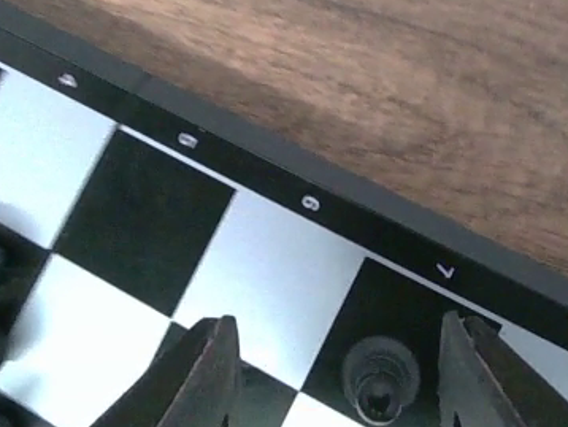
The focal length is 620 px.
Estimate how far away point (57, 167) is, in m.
0.143
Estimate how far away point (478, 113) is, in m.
0.151
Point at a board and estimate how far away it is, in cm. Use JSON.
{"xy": [146, 211], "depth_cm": 13.9}
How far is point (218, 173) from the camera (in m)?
0.139
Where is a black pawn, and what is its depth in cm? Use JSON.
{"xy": [379, 365], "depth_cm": 12.2}
